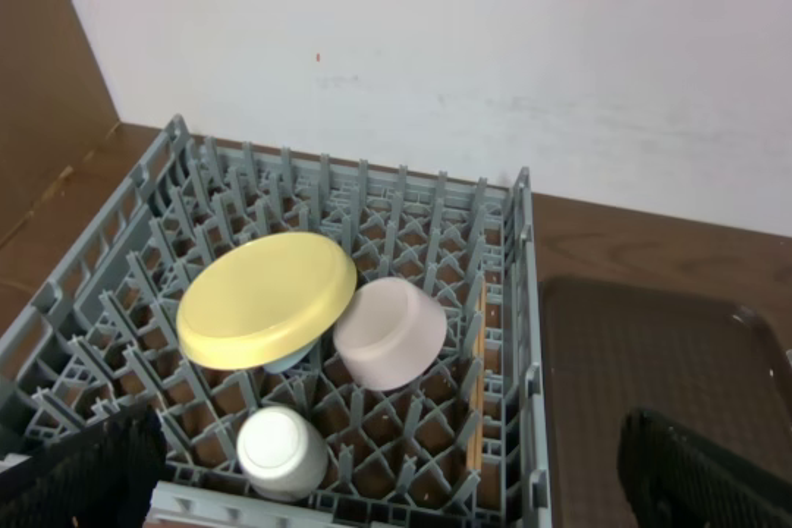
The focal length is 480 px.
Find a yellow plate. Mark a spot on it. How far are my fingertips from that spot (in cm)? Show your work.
Where the fingertips would meet: at (380, 433), depth ~ 9.5 cm
Yellow plate: at (266, 299), depth ~ 43.9 cm
Forward = object depth - fingertip depth = 43.9 - 9.5 = 34.4 cm
Right of the fingertips ~ -10.8 cm
Down from the fingertips ~ -0.1 cm
Total distance = sqrt(forward**2 + right**2 + down**2) = sqrt(34.4**2 + (-10.8)**2 + (-0.1)**2) = 36.1 cm
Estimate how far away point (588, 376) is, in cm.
54.9
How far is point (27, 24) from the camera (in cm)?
60.3
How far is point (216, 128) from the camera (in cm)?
76.8
